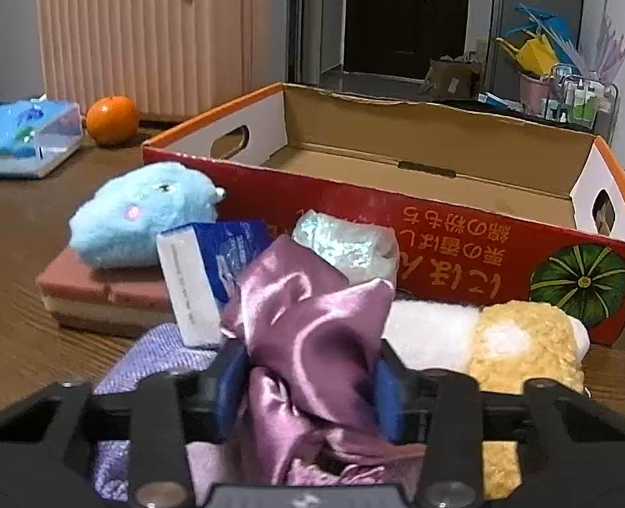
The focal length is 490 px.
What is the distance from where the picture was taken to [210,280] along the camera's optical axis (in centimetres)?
20.6

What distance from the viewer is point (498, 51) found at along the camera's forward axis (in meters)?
2.622

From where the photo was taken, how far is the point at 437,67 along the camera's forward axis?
154.67 inches

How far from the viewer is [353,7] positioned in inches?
171.54

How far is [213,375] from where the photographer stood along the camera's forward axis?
10.5cm

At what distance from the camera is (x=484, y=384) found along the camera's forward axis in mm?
175

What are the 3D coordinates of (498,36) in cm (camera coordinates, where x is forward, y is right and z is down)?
(257.3, 111.2, -128.6)

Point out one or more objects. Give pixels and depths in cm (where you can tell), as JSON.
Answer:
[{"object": "small tissue pack", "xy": [201, 274], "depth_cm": 20.6}, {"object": "blue plush", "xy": [142, 215], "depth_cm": 24.0}, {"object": "pink sponge block", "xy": [96, 294], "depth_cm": 24.2}, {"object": "yellow plush", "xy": [532, 347], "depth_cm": 17.7}, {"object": "open red cardboard box", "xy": [439, 234], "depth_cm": 26.0}, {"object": "lavender cloth", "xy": [155, 360]}]

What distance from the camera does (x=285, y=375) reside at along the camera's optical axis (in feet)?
0.388

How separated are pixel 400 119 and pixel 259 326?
0.379m

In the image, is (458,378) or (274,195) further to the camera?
(274,195)

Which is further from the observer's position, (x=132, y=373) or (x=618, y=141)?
(x=618, y=141)

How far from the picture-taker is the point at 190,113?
550mm

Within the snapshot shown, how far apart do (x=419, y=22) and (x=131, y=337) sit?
4723mm

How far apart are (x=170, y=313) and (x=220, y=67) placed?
1.216 ft

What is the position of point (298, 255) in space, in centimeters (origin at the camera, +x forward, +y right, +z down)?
(14.8, -0.4, 0.1)

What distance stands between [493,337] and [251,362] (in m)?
0.107
